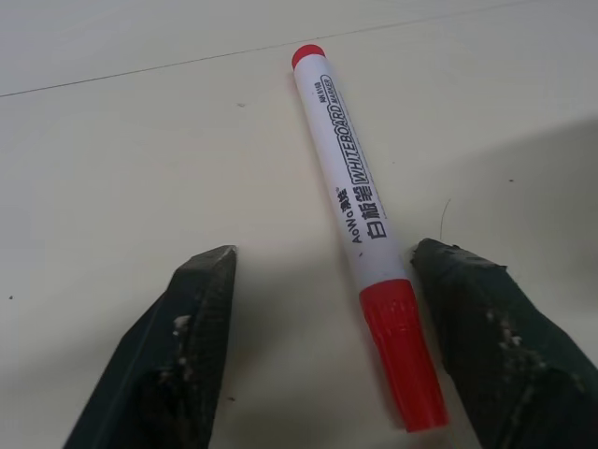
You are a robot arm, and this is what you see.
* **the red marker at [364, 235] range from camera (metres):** 0.10
